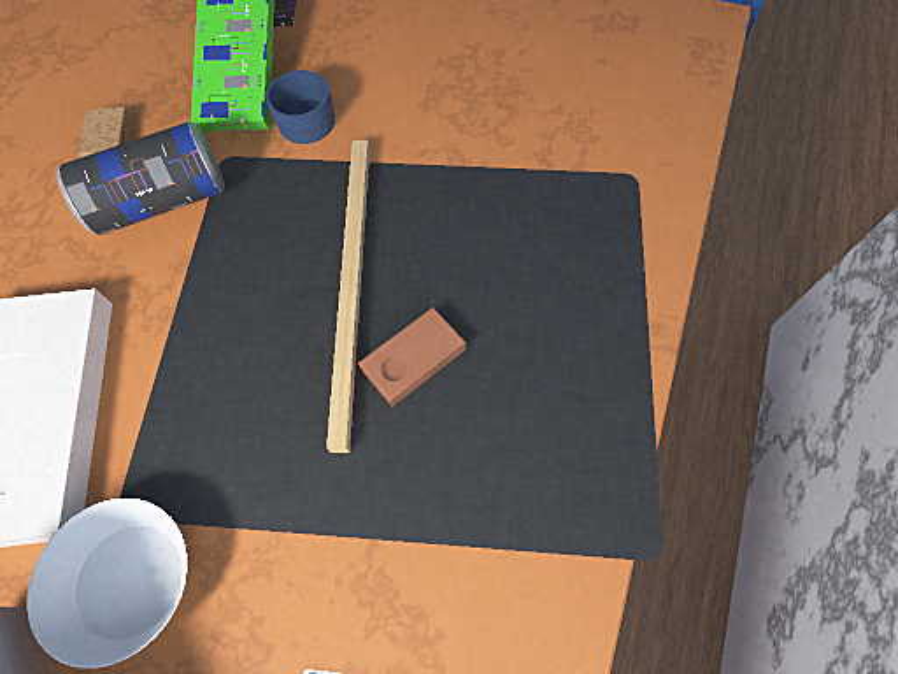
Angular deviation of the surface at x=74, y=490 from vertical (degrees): 0 deg
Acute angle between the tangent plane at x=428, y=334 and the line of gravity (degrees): 90 deg
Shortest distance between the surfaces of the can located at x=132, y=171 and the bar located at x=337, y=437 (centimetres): 11.5 cm
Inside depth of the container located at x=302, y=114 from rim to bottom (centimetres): 3.4 cm
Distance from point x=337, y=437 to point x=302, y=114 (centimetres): 31.0 cm
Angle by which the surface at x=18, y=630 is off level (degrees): 90 deg
